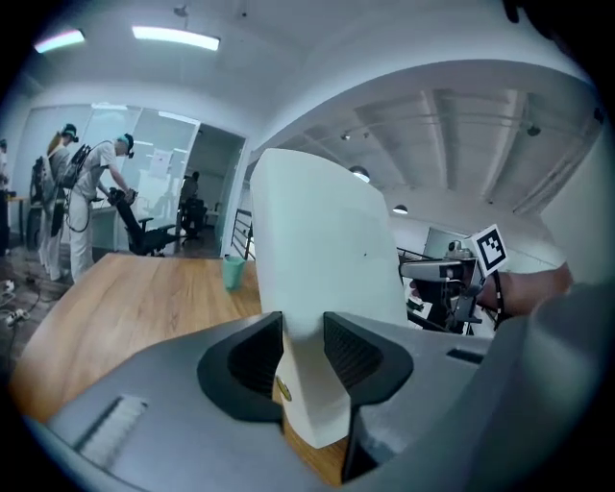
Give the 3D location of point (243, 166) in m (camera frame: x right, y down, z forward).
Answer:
(-1.147, -1.433, 2.410)

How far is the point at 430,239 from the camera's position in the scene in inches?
196.86

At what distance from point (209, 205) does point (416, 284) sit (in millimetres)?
5669

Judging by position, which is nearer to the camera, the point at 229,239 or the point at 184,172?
the point at 184,172

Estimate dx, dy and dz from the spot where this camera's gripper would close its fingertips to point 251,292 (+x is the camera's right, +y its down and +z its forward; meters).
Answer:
(-0.194, 0.119, 0.360)

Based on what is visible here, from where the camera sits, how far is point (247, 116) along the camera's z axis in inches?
83.09

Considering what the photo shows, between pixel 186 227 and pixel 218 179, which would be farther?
pixel 218 179

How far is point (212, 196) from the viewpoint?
4.42m

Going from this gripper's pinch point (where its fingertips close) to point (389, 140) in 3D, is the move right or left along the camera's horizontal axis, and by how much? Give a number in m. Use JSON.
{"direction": "right", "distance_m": 2.171}

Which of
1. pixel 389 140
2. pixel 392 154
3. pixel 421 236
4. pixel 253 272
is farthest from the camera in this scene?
pixel 421 236

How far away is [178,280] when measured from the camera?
1.290 ft

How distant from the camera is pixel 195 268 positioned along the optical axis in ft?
1.66

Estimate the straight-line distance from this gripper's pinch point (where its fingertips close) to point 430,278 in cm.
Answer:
20.2

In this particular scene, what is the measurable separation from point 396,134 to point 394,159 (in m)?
1.24

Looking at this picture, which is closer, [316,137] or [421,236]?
[316,137]

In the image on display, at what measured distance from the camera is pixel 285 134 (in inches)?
65.63

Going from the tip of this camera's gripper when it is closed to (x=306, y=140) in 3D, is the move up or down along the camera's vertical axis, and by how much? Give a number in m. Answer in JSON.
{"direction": "up", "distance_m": 3.051}

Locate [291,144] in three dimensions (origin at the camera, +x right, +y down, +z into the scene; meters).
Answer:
(-0.419, -3.126, 4.059)

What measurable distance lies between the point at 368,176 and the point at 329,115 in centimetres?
168.4

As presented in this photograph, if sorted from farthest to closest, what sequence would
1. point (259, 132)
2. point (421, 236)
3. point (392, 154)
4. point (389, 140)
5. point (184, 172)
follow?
1. point (421, 236)
2. point (392, 154)
3. point (389, 140)
4. point (259, 132)
5. point (184, 172)

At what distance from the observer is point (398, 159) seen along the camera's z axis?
3.64m

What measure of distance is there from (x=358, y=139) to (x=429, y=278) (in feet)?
14.30

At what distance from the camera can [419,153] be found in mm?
2953

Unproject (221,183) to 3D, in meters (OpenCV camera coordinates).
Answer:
(-2.912, -2.101, 4.439)

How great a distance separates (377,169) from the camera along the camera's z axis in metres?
4.59

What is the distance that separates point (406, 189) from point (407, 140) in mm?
3095

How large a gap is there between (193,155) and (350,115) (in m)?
4.69
